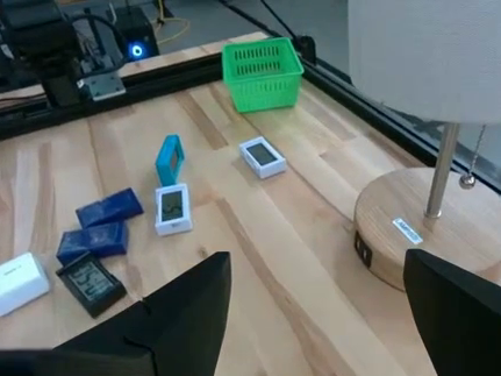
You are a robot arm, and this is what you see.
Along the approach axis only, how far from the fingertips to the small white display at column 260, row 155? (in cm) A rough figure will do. 36 centimetres
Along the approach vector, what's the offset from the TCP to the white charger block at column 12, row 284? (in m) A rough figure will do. 0.18 metres
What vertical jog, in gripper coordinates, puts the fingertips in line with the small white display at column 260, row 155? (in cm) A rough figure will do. down by 5 centimetres
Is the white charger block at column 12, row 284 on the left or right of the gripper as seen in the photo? left
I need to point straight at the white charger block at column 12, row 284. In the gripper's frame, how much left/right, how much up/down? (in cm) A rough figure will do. left by 25 centimetres, down by 12 centimetres
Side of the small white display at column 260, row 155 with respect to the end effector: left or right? left
